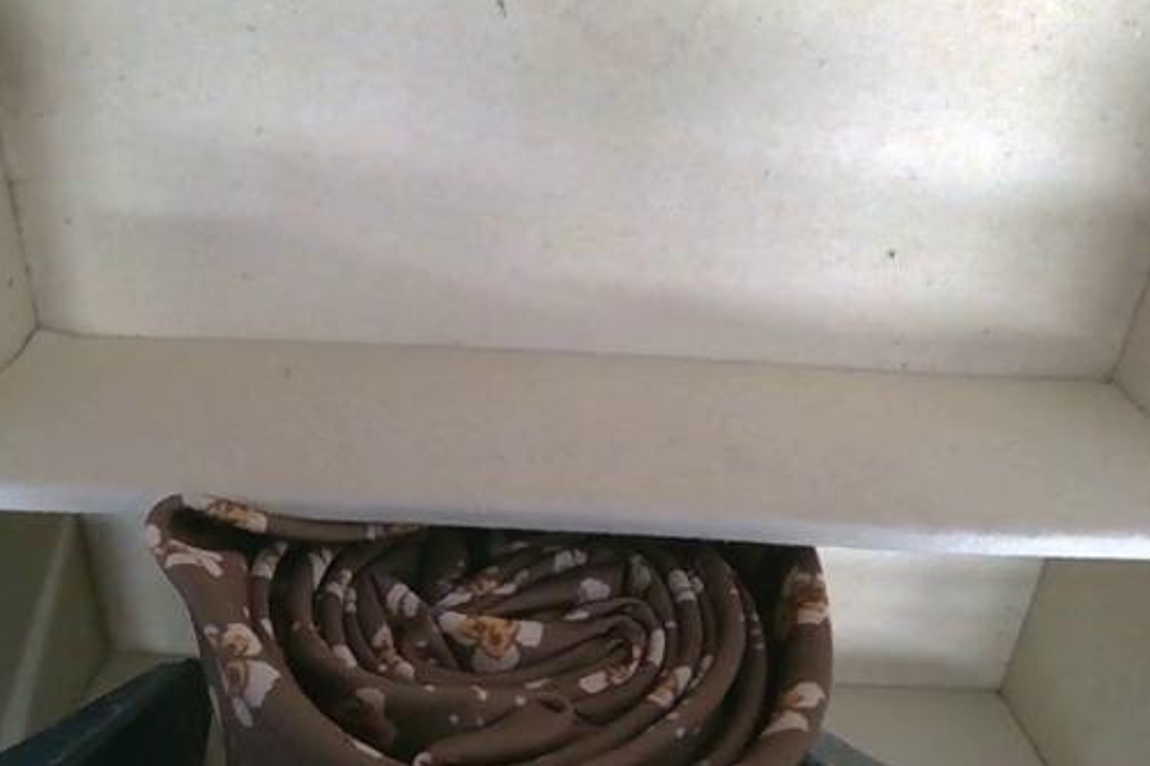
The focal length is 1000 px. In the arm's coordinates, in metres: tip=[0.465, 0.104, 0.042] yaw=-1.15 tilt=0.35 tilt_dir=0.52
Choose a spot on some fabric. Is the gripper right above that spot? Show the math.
Fabric: at (523, 705)
Where the gripper would land: (449, 678)
Offset right in the picture ≈ 0.011 m
Offset up in the picture ≈ 0.029 m (as if seen from straight overhead; perspective puts the point's pixel below the landing spot)
Picture right, in the arm's axes = (cos(yaw), sin(yaw)) = (cos(-1.15), sin(-1.15)) = (0.408, -0.913)
Picture up, in the arm's axes = (-sin(yaw), cos(yaw)) = (0.913, 0.408)
Move = offset right × picture right + offset up × picture up = 0.011 × (0.408, -0.913) + 0.029 × (0.913, 0.408) = (0.031, 0.002) m
New position = tip + move = (0.465, 0.104) + (0.031, 0.002) = (0.496, 0.106) m
Distance to move = √(0.031² + 0.002²) = 0.031 m
Lined up (within 0.02 m)? 0.031 ≥ 0.02, so no
